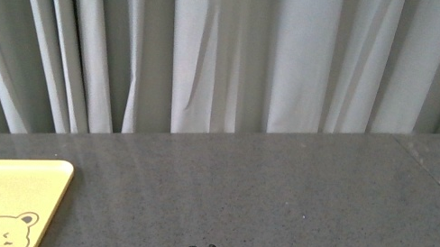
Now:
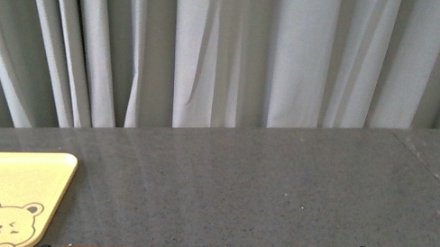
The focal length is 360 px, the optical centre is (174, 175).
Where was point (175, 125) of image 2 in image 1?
[173, 131]
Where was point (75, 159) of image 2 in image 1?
[71, 166]
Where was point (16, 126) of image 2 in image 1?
[12, 132]
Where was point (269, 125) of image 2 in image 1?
[269, 130]
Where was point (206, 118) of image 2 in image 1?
[204, 123]
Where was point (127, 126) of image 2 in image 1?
[125, 132]
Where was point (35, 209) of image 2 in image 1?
[30, 219]
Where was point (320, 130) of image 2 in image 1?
[321, 135]
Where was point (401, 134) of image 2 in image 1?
[404, 140]
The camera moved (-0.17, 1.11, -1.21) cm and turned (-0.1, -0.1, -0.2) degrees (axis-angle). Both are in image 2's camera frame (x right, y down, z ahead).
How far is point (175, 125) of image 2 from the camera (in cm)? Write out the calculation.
Match in image 1: (173, 131)
Lens distortion: small
With the camera's turn undone = (173, 131) rotated by (0.1, 0.1, 0.2) degrees = (174, 130)
Parallax in y = 130 - 125 = 5 px, too small to triangulate
Estimated depth ~ 70.3 cm
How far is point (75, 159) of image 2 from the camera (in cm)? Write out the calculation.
Match in image 1: (71, 166)
Lens distortion: small
With the camera's turn undone = (71, 166) rotated by (0.1, 0.1, 0.2) degrees = (72, 165)
Parallax in y = 165 - 159 = 6 px, too small to triangulate
Estimated depth ~ 58.7 cm
